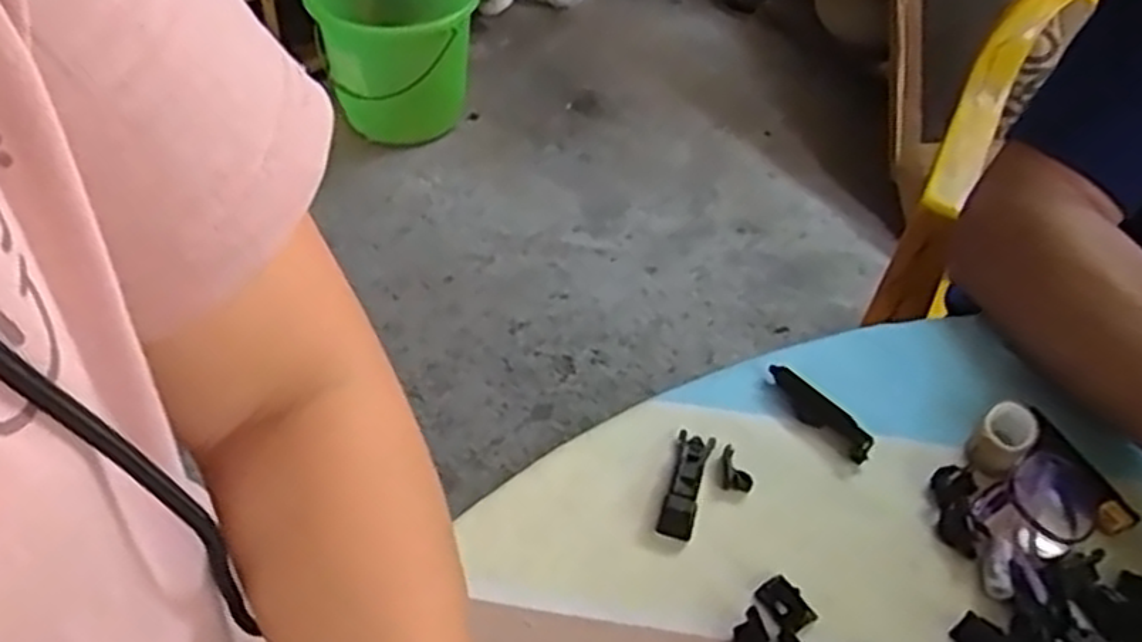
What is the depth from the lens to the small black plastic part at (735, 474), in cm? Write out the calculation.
Edges: (723, 448), (750, 490)
Actual size across the line of sight ≈ 2.7 cm
Apparent size = √((750 − 723)² + (490 − 448)²) = 50 px
Focal length ≈ 940 px
Depth = focal length × actual size / apparent size = 940 × 2.7 / 50 = 50.8 cm
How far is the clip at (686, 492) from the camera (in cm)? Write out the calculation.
Edges: (698, 435), (670, 537)
Actual size across the line of sight ≈ 5.7 cm
Apparent size = √((698 − 670)² + (537 − 435)²) = 106 px
Depth = focal length × actual size / apparent size = 940 × 5.7 / 106 = 50.5 cm
